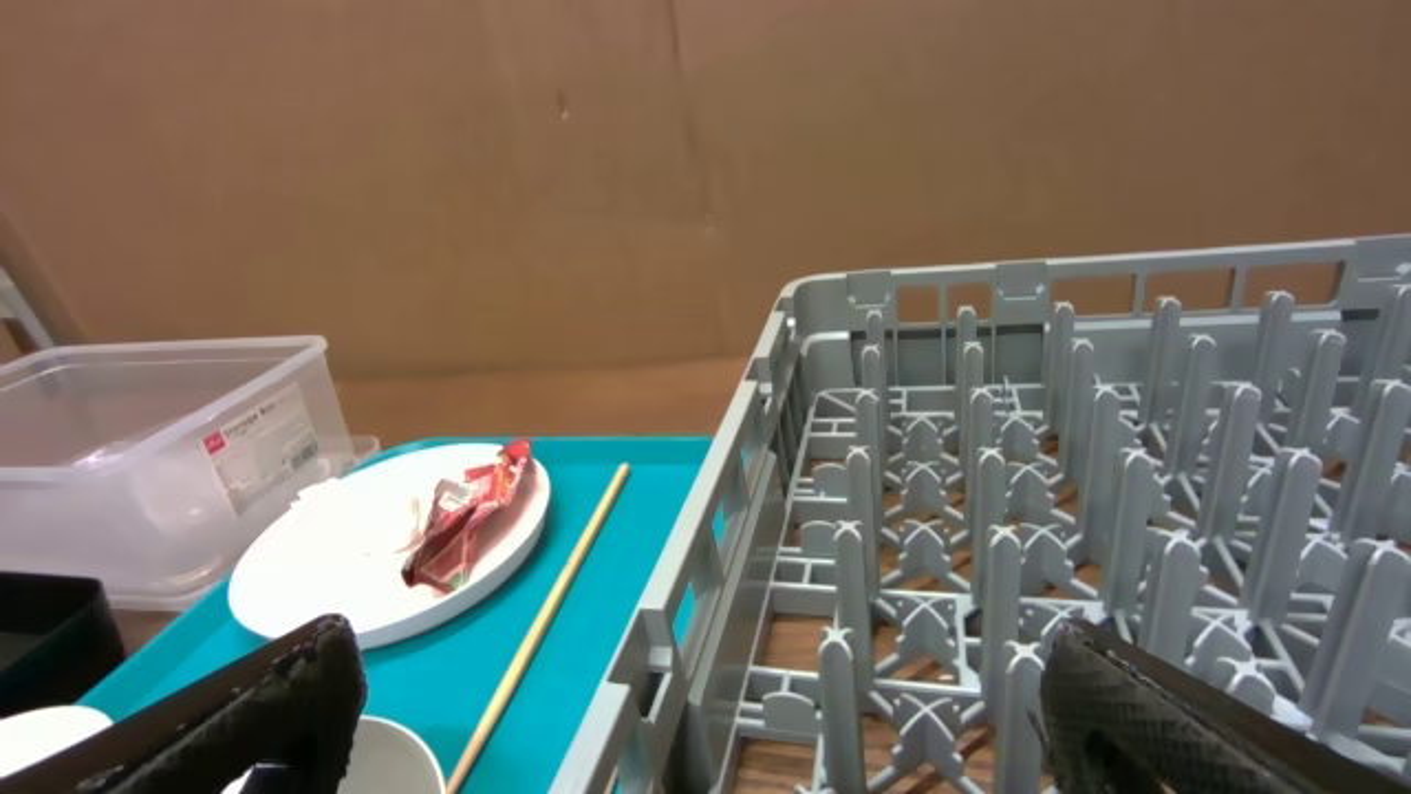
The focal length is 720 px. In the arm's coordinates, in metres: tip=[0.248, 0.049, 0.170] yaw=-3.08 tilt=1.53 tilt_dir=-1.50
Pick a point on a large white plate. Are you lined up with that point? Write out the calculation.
Large white plate: at (320, 565)
Spot straight below the gripper: below the image
Error right in the image ≈ -0.261 m
Error up in the image ≈ 0.266 m
Image right, in the arm's axes = (cos(yaw), sin(yaw)) = (cos(-3.08), sin(-3.08)) = (-0.998, -0.062)
Image up, in the arm's axes = (-sin(yaw), cos(yaw)) = (0.062, -0.998)
Move = error right × image right + error up × image up = -0.261 × (-0.998, -0.062) + 0.266 × (0.062, -0.998) = (0.277, -0.249) m
Goal = tip + move = (0.248, 0.049) + (0.277, -0.249) = (0.525, -0.200) m
Length of the move = √(0.277² + (-0.249)²) = 0.372 m
Lined up (within 0.02 m)? 0.372 ≥ 0.02, so no
